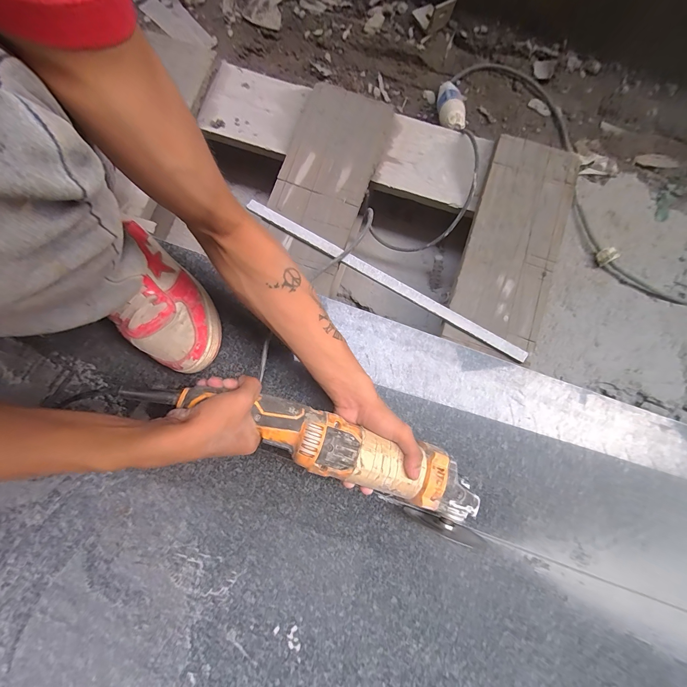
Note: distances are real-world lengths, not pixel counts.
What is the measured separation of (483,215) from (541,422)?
1.093ft

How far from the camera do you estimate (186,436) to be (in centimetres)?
28.2

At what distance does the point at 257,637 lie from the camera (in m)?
0.409

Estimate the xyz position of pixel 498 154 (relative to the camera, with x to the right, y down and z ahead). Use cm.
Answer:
(26.3, -32.0, 54.6)

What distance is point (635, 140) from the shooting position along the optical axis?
74.4cm

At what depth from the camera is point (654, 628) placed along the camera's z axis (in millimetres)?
420

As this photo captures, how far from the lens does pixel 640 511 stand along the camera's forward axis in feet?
1.462

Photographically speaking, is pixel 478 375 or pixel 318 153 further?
pixel 318 153

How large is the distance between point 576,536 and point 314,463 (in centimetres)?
38.2

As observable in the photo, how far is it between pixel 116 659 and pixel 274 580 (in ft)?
0.693

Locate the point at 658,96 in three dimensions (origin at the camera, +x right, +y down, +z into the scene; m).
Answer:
(0.753, -0.592, 0.771)

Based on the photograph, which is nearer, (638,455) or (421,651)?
(421,651)

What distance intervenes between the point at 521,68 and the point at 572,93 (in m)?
0.138

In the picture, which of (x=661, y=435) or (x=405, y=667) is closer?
(x=405, y=667)

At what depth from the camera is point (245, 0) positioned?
0.776 m

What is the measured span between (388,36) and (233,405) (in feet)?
3.079

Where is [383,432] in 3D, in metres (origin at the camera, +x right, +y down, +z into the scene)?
(0.046, 0.103, 0.374)

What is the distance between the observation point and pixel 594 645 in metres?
0.415

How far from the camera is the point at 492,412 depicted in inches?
18.24

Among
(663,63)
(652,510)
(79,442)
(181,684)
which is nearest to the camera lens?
(79,442)

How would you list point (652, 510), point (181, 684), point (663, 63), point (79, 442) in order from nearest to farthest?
point (79, 442)
point (181, 684)
point (652, 510)
point (663, 63)

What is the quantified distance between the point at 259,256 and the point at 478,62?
0.836 metres

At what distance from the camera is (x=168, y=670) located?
1.314 ft
